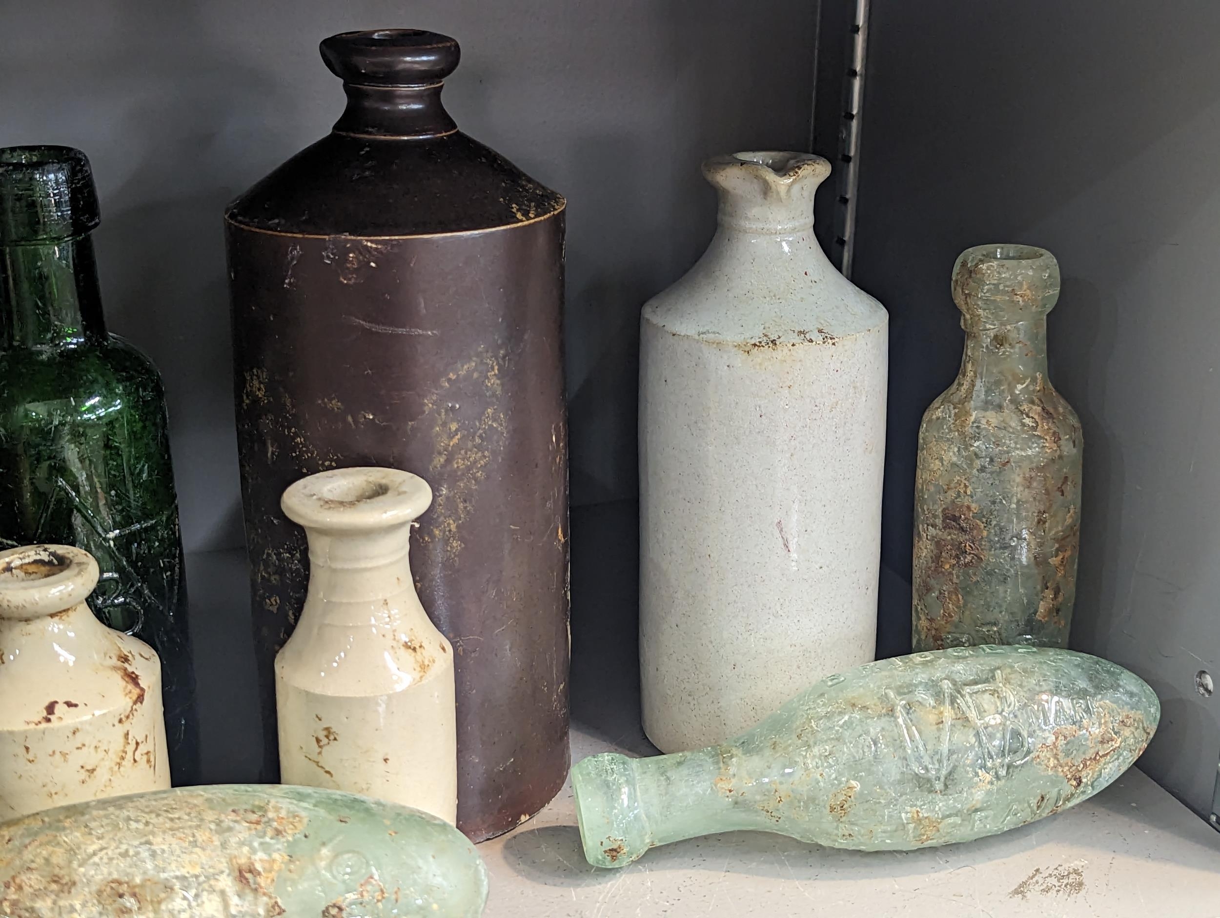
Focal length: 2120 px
1. The pale green torpedo bottle @ x=889, y=757: how wide? Round it.
about 7 cm
2. distance the pale green torpedo bottle @ x=889, y=757 and the cream bottle flared lip @ x=356, y=499
Round it.
about 22 cm
3. gripper aperture needed for the large brown stoneware bottle @ x=415, y=389? Round it.
about 12 cm
